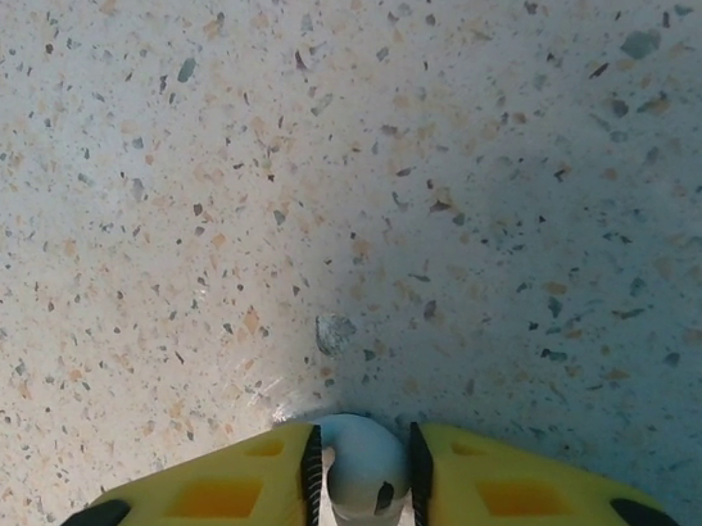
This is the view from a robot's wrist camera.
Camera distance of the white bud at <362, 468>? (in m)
0.086m
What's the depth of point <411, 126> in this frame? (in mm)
90mm
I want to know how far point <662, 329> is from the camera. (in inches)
3.1in
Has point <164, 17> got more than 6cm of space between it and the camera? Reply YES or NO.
YES
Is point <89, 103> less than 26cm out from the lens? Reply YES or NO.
YES
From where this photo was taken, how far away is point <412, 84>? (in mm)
89mm
